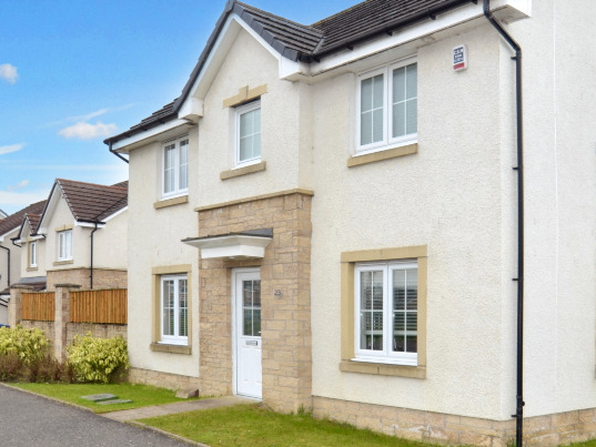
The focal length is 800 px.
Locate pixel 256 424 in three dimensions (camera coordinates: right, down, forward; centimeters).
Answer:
(-60, 302, 1221)

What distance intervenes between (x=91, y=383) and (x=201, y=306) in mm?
4377

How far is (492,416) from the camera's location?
9.96 meters

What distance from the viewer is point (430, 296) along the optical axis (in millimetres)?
10875

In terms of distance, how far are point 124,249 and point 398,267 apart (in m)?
21.4

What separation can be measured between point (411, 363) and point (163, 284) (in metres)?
7.99

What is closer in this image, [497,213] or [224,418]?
[497,213]

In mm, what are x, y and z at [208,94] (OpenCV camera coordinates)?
(-1726, -2498, 15588)

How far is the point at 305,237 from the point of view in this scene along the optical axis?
13.0m

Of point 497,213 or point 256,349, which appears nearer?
point 497,213

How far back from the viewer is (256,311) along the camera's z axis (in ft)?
47.0

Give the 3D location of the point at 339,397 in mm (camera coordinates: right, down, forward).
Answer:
(636, 2654, 12230)

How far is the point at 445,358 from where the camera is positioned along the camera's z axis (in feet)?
34.7

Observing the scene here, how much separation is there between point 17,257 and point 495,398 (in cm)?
3655

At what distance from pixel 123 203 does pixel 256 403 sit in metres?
19.1

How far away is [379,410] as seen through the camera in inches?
454

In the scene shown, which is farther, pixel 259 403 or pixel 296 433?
pixel 259 403

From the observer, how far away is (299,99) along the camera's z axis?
13.0 meters

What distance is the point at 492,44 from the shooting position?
33.6 feet

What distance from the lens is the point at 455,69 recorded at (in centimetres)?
1071

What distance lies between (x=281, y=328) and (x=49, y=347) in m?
11.0
